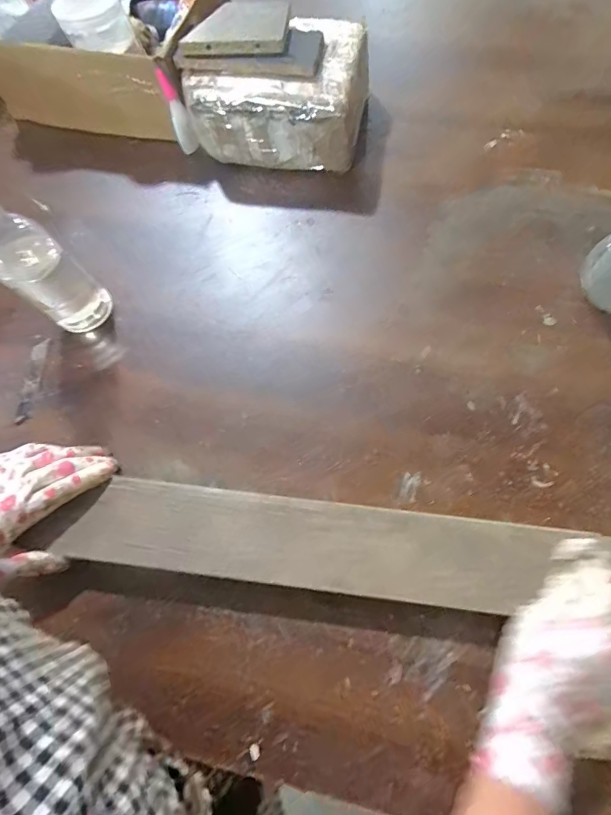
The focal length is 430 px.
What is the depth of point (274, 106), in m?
0.56
